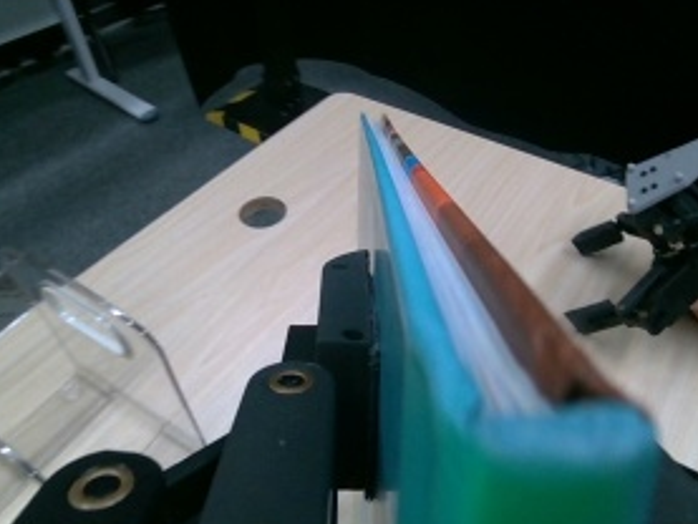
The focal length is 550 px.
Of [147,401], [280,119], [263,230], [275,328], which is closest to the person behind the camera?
[147,401]

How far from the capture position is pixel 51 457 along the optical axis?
38.9 centimetres

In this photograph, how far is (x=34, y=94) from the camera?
2072 mm

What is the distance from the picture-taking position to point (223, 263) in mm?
523

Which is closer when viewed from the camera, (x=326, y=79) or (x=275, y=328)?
(x=275, y=328)

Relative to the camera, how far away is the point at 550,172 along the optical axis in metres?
0.603

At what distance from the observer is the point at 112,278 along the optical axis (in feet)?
1.686

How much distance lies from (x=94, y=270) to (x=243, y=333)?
0.172 metres

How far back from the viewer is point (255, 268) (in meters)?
0.517

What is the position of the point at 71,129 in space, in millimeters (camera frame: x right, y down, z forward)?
(-957, -457, 1888)

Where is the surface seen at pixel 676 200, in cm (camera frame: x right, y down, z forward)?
(22.6, -4.3, 37.6)

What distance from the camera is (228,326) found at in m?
0.470

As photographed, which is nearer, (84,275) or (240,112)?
(84,275)

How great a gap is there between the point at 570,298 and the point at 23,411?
18.05 inches

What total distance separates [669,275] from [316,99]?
1587mm

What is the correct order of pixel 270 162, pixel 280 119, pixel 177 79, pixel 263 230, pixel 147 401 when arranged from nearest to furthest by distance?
pixel 147 401
pixel 263 230
pixel 270 162
pixel 280 119
pixel 177 79

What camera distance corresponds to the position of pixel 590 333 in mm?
432

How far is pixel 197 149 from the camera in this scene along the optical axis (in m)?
1.770

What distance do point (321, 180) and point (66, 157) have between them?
1485 millimetres

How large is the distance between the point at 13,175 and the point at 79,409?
5.275ft

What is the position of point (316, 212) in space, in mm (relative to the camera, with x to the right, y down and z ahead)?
(-34, -51, 569)

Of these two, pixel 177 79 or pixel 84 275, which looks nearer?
pixel 84 275

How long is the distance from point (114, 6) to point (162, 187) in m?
1.226
